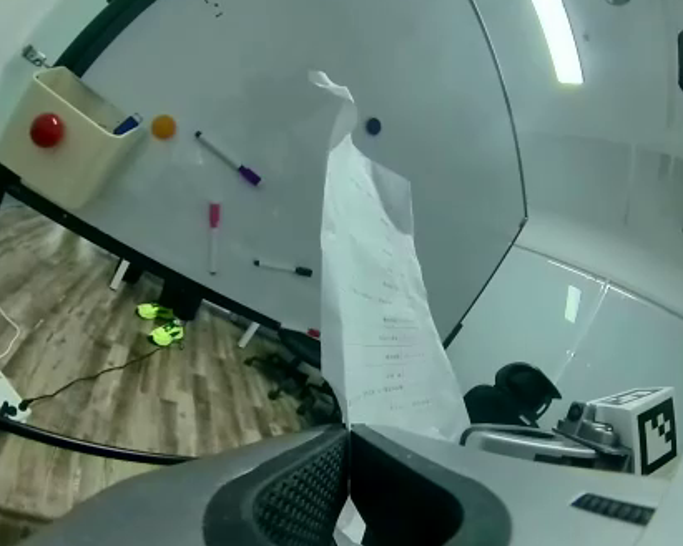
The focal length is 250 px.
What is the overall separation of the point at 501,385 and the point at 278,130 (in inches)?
44.15

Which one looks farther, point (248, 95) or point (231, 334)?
point (231, 334)

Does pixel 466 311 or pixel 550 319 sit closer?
pixel 466 311

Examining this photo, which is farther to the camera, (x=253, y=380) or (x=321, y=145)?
(x=253, y=380)

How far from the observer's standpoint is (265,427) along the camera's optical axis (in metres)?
1.411

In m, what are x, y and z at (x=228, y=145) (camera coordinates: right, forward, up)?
(-0.163, 0.337, 0.190)

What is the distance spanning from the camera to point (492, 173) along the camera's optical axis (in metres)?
0.745

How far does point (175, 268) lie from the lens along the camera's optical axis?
1.140 feet

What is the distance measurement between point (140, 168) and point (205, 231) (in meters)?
0.129

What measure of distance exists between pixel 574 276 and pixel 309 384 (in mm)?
2620

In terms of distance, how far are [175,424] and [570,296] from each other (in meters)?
3.003

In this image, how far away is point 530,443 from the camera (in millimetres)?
126

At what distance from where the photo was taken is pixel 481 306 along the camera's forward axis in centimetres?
221.8

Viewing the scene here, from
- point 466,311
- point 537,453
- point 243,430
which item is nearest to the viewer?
point 537,453

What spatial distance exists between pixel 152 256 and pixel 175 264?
37 mm

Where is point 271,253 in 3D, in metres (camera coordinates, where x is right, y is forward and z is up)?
(-0.121, 0.430, 0.036)

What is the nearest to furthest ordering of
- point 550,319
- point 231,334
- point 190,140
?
point 190,140 < point 550,319 < point 231,334

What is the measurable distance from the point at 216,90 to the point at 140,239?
0.775 ft

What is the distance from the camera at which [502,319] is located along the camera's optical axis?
2.053 metres

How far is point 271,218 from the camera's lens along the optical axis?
411 millimetres

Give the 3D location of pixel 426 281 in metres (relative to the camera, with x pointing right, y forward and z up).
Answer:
(0.260, 0.749, -0.022)

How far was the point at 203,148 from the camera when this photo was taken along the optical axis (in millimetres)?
319

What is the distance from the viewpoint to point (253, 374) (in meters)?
1.916
